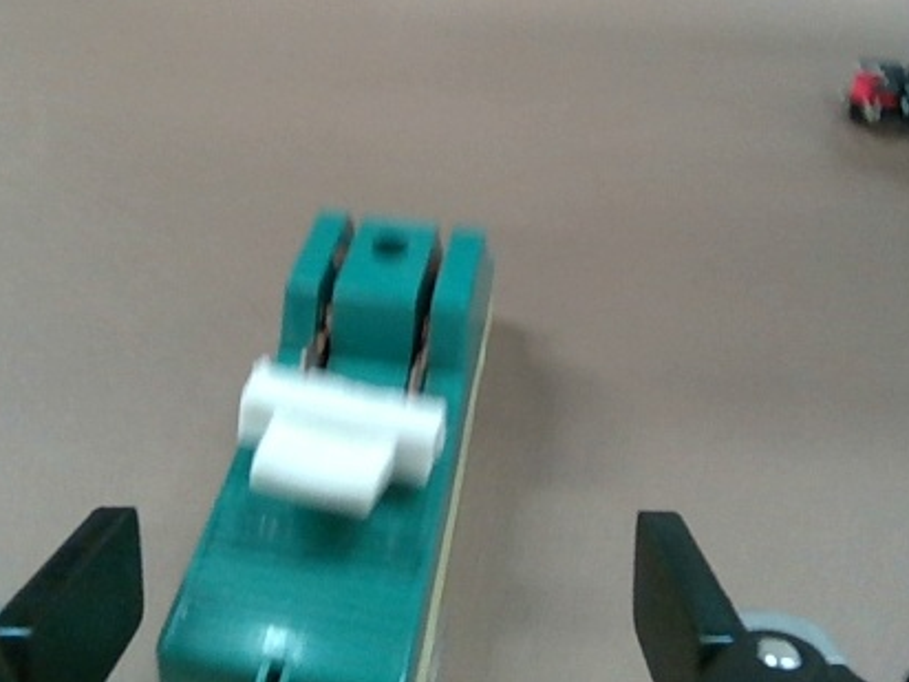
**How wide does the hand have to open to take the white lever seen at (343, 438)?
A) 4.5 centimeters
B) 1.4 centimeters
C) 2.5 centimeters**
C

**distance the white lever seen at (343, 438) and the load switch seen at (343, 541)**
1.9 centimeters

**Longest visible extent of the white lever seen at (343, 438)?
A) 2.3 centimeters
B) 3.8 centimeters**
B

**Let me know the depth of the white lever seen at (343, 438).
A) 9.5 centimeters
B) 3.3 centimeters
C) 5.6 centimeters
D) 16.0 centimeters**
D

